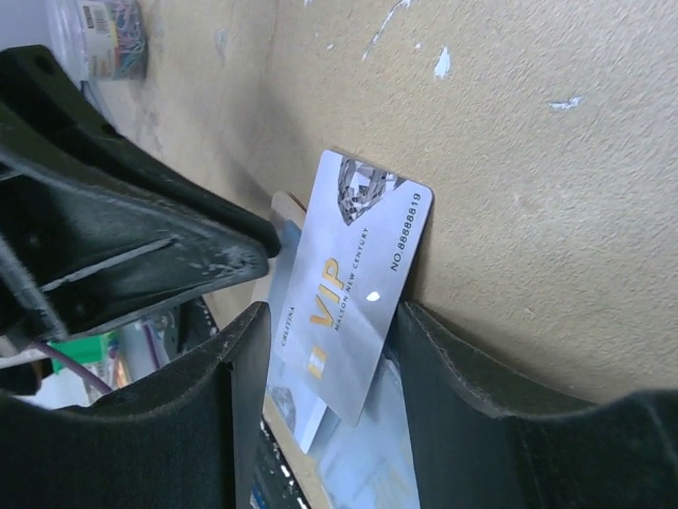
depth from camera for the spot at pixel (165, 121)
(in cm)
The spot at pixel (165, 121) sits 33.0 centimeters from the camera.
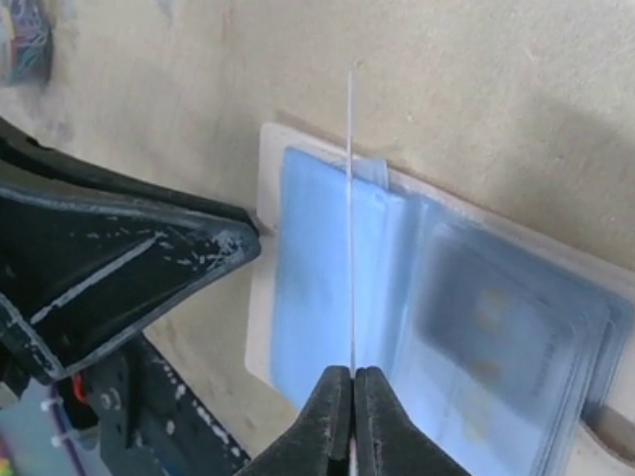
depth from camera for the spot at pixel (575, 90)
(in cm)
The spot at pixel (575, 90) sits 16.3 centimeters from the camera.
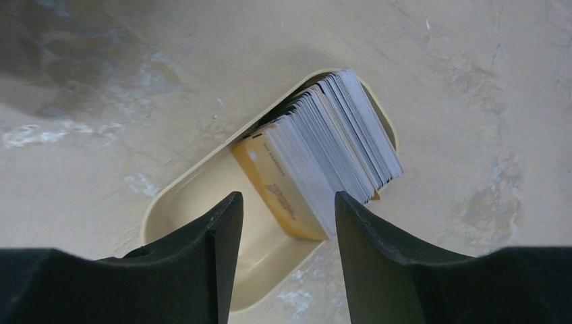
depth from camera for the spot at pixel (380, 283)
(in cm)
The spot at pixel (380, 283) sits 7.5 centimeters from the camera.
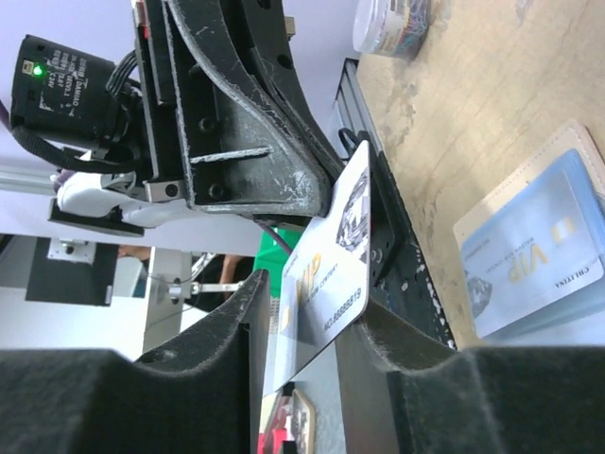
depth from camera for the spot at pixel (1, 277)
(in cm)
The spot at pixel (1, 277) sits 318.6 centimeters from the camera.
